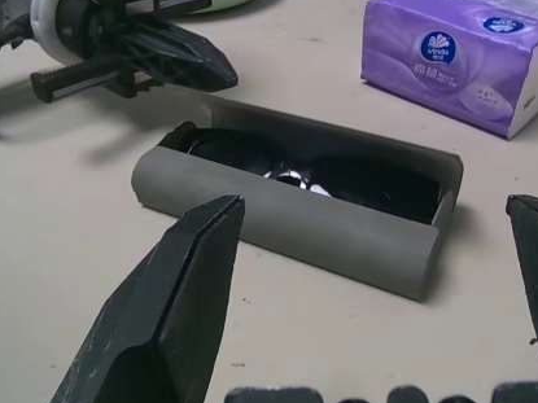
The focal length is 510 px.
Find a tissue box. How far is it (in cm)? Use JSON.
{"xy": [481, 64], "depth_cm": 31.1}
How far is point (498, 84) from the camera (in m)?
0.309
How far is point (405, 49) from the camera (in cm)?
34.6
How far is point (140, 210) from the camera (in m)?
0.269
